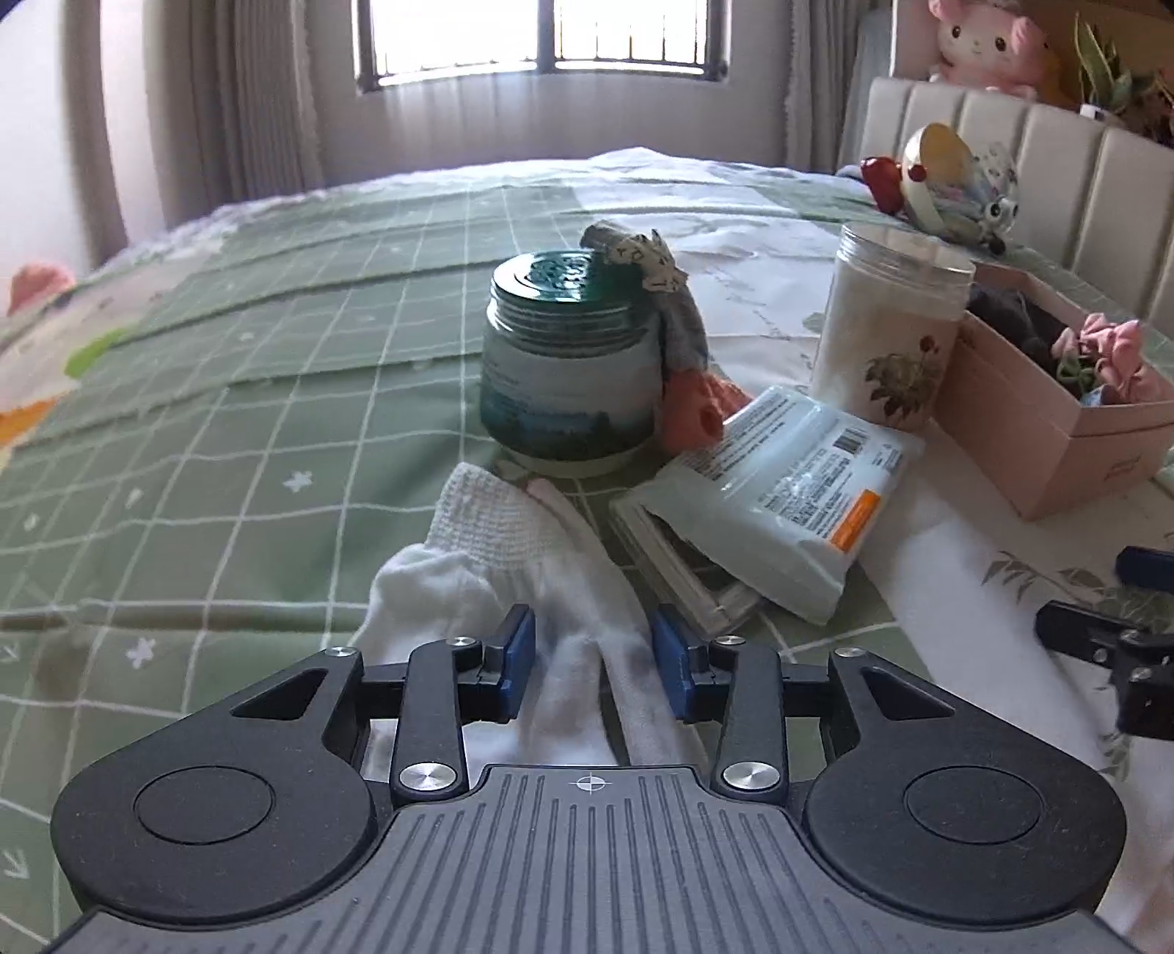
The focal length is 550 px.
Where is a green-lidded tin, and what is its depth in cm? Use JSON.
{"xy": [572, 343], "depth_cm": 20.5}
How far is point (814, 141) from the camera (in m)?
1.75
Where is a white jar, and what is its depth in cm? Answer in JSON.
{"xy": [899, 296], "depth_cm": 21.7}
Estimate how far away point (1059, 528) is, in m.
0.21
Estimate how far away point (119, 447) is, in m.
0.25
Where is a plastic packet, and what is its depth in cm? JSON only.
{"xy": [784, 501], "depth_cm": 19.7}
